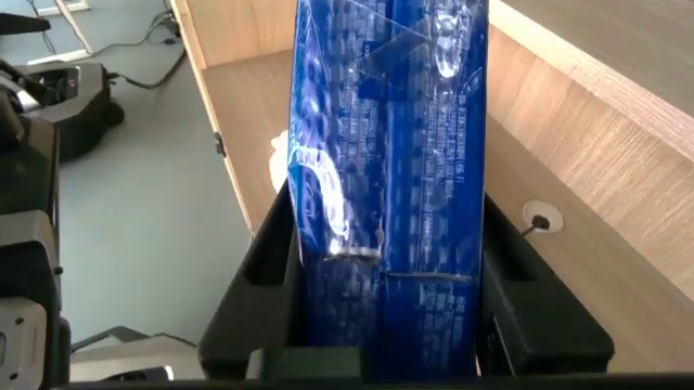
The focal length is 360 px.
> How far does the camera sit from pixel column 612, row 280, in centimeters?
48.3 centimeters.
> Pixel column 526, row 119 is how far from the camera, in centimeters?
60.9 centimeters.
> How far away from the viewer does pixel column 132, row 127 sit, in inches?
70.5 inches.
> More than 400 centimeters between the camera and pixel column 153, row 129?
No.
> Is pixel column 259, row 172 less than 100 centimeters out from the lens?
Yes.
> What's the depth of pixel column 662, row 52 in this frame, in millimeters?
325 millimeters.
